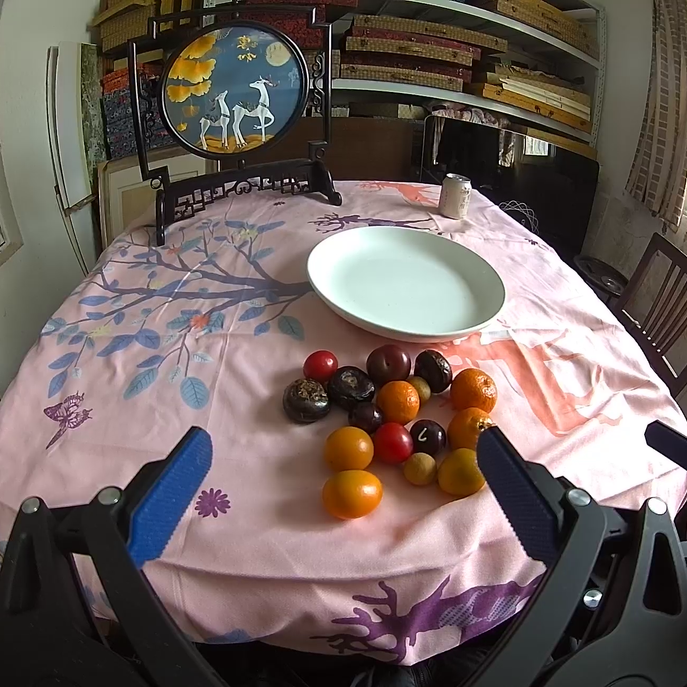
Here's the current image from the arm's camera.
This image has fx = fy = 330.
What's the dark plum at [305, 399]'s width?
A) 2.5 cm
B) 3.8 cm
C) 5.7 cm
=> B
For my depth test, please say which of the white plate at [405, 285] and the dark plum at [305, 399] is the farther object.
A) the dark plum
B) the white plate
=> B
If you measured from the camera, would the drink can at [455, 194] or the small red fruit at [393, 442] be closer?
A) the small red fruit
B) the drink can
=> A
